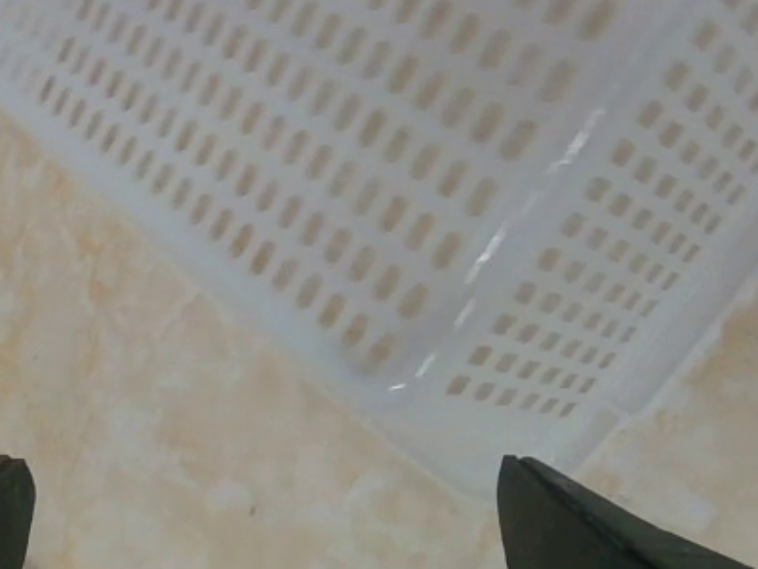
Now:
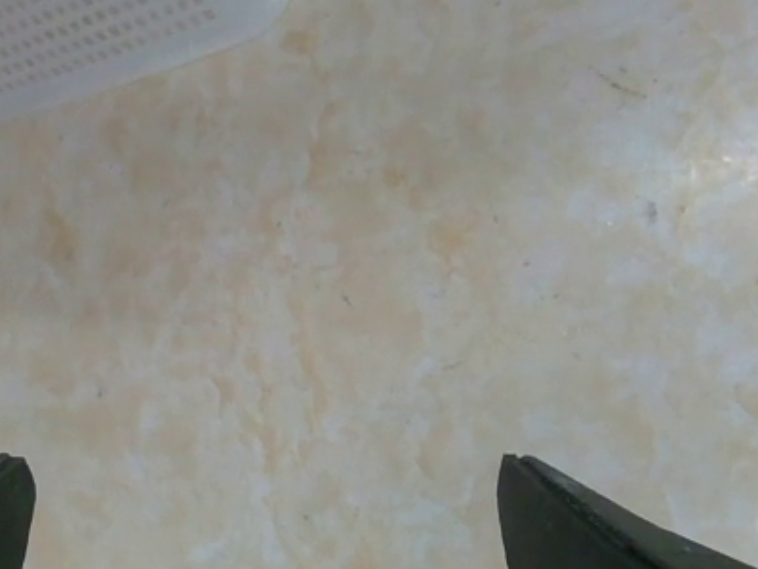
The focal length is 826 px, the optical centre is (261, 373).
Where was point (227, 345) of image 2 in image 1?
[466, 554]
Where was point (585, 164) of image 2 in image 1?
out of view
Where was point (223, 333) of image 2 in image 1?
[466, 534]
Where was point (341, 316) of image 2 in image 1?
out of view
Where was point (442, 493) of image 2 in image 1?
out of view
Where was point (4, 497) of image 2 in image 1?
on the gripper
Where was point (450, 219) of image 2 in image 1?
out of view
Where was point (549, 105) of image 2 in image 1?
out of view
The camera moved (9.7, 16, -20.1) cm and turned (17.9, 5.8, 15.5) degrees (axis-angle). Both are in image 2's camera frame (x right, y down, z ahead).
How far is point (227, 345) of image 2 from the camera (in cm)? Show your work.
In image 1: (466, 554)
Lens distortion: small
Corrected for the turn = (466, 554) rotated by (-17.9, -5.8, -15.5) degrees = (479, 783)
Shift in y = 783 − 345 = 438 px
Pixels from centre = 783 − 373 = 410 px
Depth = (focal length × move down − pixels from centre × move ahead) / shift = (826 × 16 − 410 × (-20.1)) / 438 = (13216 − (-8241)) / 438 = 21457 / 438 = 49.0 cm
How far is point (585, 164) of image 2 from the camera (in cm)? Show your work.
In image 1: out of view, so can't triangulate
Depth by eye ≈ 40.3 cm
